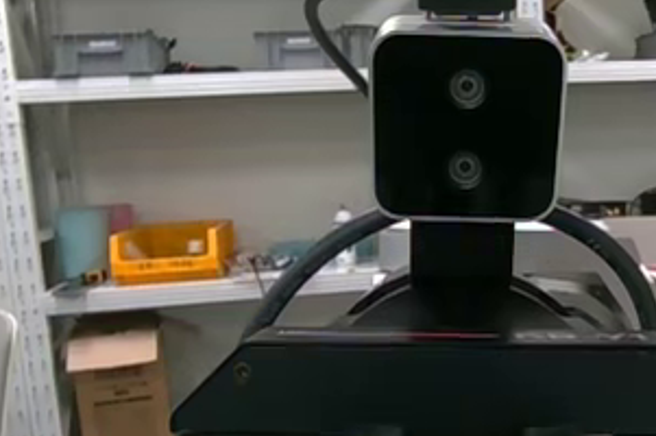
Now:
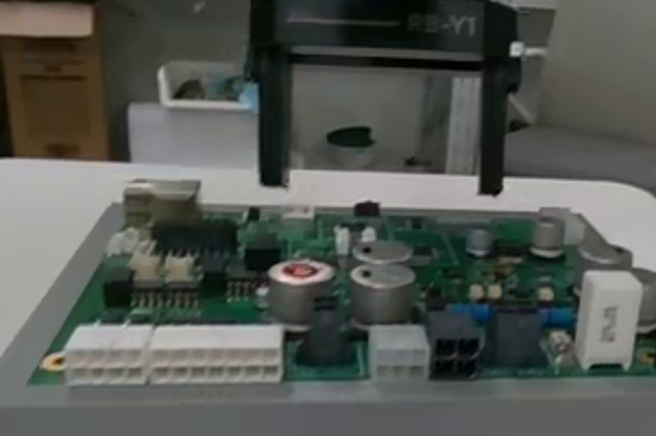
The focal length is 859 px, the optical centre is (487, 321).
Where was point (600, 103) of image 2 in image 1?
hidden
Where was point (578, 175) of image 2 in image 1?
out of view
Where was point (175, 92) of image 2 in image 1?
hidden
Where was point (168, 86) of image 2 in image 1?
hidden
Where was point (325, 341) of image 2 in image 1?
out of view
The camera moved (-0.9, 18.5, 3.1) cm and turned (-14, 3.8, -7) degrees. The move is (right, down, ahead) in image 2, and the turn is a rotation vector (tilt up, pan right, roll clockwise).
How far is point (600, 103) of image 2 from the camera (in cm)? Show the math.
Same point in image 1: hidden, so can't triangulate
Depth: about 238.6 cm
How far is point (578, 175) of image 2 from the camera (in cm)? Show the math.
Same point in image 1: out of view, so can't triangulate
Depth: about 224.1 cm
